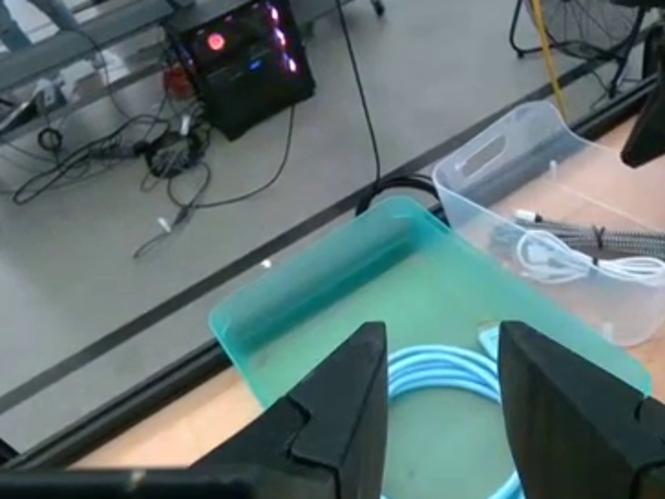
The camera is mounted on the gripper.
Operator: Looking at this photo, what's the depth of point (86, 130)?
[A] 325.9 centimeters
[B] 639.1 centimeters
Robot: A
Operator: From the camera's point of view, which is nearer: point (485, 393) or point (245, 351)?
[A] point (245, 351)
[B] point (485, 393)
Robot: B
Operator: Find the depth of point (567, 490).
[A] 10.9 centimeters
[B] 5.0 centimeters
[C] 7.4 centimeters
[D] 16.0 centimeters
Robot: C
